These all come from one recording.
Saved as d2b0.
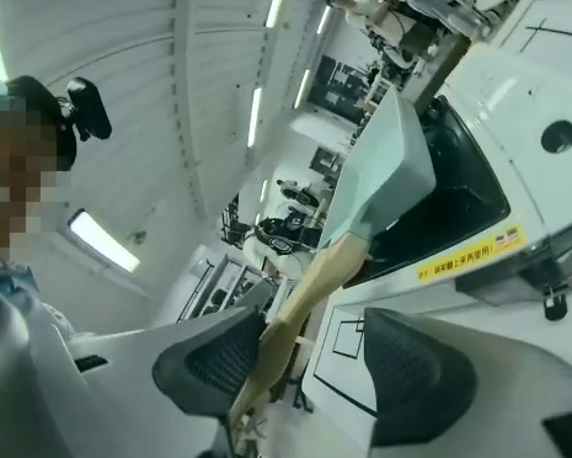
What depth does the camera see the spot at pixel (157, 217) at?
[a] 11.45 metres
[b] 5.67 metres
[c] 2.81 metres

c

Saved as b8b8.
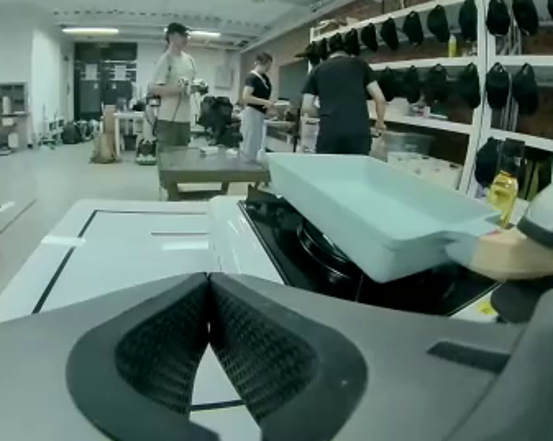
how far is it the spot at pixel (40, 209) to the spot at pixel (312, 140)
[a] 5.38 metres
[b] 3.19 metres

b

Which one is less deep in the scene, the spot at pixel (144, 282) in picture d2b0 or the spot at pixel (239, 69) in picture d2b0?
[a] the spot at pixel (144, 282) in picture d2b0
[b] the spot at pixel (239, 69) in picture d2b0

b

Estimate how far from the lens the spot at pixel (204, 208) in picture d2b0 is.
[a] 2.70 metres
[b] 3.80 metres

b

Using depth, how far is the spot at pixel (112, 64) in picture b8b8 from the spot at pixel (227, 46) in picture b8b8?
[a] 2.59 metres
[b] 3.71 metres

a

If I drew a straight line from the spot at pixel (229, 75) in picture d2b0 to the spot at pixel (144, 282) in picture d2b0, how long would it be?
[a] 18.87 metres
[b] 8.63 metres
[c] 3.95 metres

c

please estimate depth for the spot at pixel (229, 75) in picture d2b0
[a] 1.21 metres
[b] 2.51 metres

b

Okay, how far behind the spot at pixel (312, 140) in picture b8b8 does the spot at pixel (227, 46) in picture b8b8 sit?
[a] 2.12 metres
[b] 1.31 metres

b

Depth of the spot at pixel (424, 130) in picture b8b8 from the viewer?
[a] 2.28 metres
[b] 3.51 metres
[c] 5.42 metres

a

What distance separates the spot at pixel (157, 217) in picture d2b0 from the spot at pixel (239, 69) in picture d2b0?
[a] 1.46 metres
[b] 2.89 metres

b

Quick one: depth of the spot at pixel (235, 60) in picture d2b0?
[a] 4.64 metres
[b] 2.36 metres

b

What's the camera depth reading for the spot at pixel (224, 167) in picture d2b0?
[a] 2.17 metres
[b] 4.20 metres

b

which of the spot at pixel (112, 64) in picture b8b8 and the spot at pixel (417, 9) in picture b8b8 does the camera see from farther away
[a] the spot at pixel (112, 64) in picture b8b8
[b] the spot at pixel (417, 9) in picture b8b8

a

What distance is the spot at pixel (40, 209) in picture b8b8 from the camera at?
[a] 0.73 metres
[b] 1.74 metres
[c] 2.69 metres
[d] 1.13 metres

b

